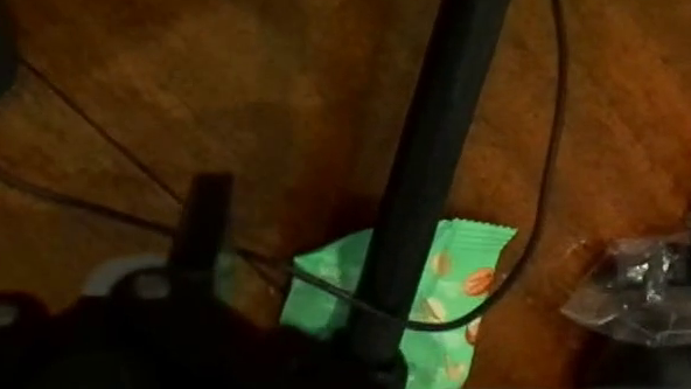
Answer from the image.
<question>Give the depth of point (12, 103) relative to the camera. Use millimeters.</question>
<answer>260 mm</answer>
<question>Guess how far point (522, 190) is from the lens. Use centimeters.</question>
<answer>33.1 cm</answer>
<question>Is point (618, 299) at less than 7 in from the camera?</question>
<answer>no</answer>
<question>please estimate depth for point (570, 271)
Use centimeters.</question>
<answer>35.0 cm</answer>
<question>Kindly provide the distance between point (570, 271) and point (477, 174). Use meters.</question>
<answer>0.062 m</answer>
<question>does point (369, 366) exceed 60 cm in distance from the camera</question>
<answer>no</answer>
